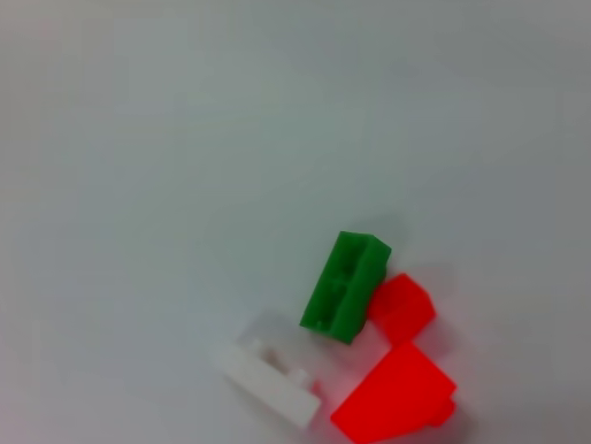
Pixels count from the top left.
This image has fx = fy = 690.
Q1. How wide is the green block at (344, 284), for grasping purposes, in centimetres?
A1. 1.6 centimetres

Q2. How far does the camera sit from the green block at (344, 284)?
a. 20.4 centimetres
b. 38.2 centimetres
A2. a

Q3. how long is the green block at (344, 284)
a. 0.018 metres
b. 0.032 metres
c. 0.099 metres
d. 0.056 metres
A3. b

